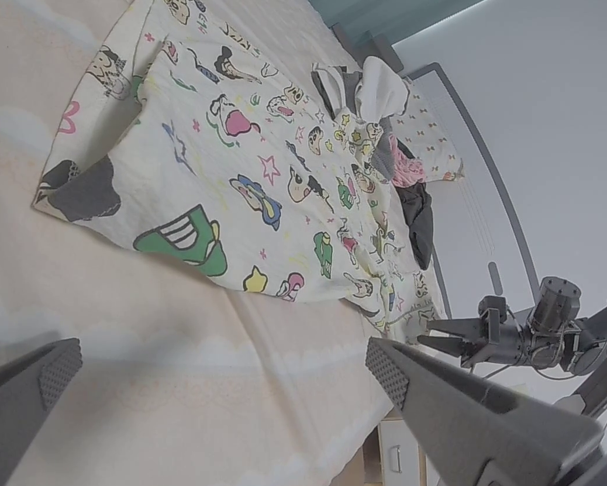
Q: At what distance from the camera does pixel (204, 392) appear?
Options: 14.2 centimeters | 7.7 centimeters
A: 14.2 centimeters
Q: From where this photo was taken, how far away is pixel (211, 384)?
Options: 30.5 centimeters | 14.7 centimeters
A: 14.7 centimeters
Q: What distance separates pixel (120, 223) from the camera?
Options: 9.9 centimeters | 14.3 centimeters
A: 9.9 centimeters
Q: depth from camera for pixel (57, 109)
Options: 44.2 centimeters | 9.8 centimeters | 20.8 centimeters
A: 9.8 centimeters
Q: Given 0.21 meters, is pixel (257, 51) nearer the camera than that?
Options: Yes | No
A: No
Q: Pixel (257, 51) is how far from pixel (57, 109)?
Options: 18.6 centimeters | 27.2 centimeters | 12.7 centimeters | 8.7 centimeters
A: 27.2 centimeters
